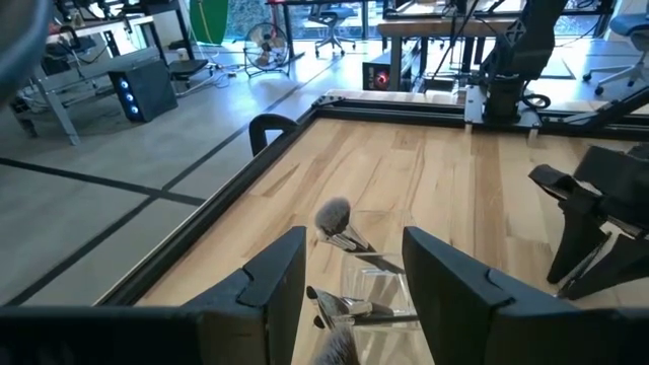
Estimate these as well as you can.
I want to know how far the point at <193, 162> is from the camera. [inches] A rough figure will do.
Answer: 90
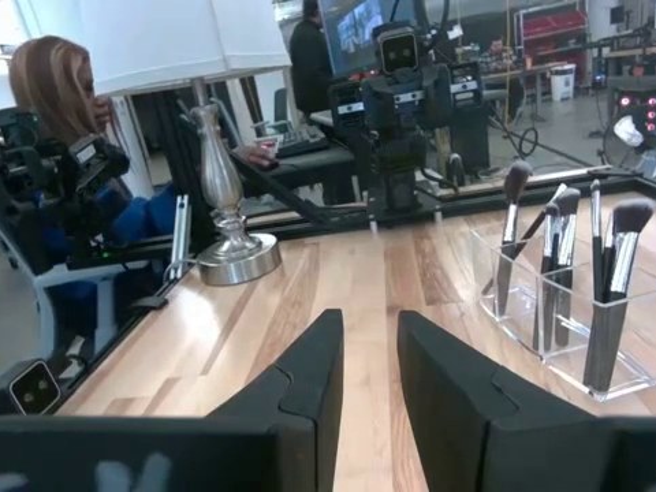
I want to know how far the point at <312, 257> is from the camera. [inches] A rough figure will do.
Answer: 27
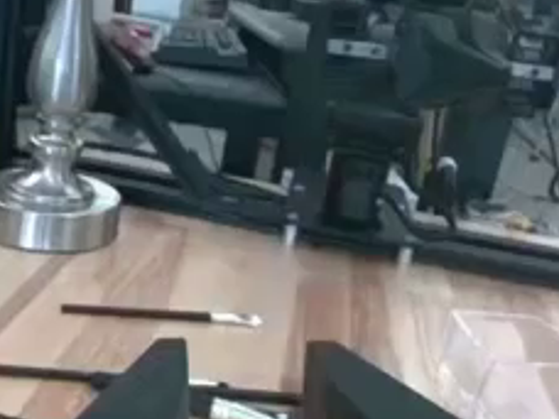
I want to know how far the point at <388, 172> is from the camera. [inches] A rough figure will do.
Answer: 30
